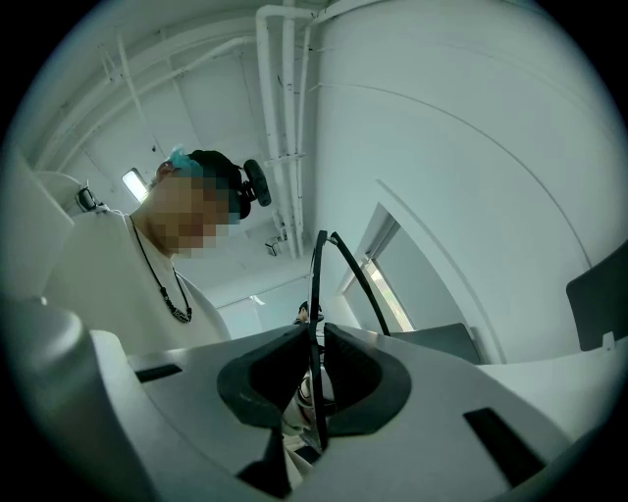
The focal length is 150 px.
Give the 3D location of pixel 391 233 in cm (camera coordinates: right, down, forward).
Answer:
(60.3, -14.2, 112.4)

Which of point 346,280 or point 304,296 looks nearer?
point 346,280

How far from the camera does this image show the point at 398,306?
1293mm

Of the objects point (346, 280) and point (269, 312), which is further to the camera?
point (269, 312)

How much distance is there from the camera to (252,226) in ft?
9.48

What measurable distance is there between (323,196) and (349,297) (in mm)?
1627

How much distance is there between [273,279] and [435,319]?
2538mm

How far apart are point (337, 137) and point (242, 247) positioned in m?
2.71

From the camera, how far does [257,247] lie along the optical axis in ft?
9.84

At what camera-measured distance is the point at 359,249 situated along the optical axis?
4.518 feet

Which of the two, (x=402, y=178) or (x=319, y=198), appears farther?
(x=319, y=198)

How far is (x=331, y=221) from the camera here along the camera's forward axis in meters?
1.75

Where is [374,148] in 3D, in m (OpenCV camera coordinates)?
(0.346, -0.617, 0.752)

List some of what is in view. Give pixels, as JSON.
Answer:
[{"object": "glasses", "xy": [316, 293]}]

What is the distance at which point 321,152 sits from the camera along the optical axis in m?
1.40

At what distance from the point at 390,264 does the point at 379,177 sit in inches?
30.77

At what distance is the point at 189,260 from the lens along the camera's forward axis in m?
2.58

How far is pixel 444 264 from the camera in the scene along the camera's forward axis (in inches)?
21.73
